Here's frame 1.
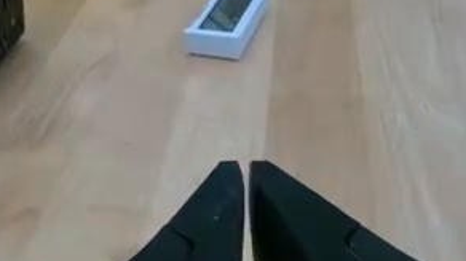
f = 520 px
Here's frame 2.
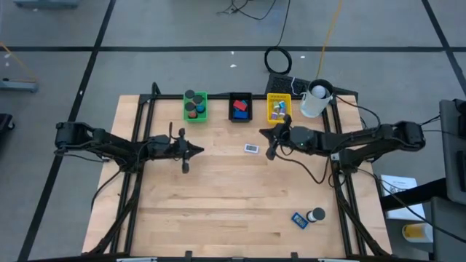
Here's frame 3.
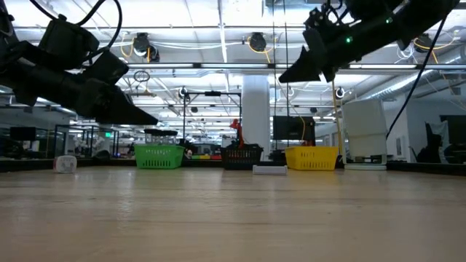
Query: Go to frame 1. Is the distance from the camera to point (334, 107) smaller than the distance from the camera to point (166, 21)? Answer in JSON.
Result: {"value": true}
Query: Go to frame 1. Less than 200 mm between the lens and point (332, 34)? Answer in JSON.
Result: {"value": false}
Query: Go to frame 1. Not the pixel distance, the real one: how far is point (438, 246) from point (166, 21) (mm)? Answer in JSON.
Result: {"value_mm": 216}
